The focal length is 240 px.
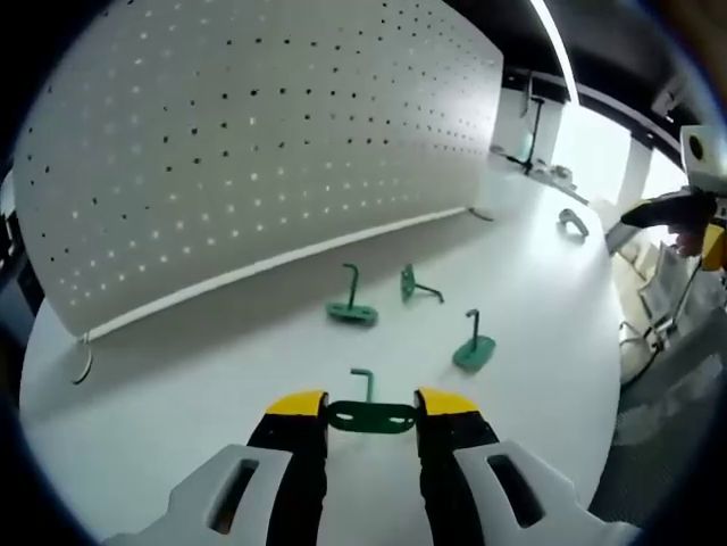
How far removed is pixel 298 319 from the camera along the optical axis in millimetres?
196

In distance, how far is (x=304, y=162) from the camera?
0.685ft

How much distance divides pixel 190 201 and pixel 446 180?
1.212 feet

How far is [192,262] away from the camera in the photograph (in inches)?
7.29

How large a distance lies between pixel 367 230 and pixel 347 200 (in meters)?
0.060

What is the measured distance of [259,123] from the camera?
15.9 cm

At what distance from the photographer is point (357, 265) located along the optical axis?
10.40 inches

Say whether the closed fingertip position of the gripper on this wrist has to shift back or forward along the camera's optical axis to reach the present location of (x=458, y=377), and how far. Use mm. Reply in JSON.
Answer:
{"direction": "forward", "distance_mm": 38}

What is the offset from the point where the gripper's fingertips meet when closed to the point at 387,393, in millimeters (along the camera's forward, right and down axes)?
(27, 17, 28)

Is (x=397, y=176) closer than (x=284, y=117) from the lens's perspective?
No

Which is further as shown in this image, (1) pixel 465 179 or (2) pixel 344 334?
(1) pixel 465 179

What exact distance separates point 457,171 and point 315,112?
284 millimetres

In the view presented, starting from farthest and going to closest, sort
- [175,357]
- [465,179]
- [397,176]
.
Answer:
[465,179] > [397,176] > [175,357]

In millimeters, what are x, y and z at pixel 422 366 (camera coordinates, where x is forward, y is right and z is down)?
(169, 41, 67)

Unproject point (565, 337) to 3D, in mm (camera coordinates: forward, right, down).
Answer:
(196, 221, 66)

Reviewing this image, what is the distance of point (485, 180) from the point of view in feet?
2.669

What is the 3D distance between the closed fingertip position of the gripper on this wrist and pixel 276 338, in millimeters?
87

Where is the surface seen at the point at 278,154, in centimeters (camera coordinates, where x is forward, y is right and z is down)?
(18.8, -8.0, -11.2)

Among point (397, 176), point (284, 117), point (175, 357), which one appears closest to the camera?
point (175, 357)

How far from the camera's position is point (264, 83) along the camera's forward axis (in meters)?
0.138

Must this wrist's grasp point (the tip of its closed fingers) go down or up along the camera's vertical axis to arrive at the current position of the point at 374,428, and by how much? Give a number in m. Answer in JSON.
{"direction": "down", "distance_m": 0.019}

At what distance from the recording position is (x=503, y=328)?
0.206m

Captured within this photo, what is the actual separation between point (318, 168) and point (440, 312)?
18.4cm

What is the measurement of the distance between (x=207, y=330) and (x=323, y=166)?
0.624 feet

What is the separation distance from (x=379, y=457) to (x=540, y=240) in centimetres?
49.0

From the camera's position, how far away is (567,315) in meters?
0.224

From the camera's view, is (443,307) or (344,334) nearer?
(344,334)
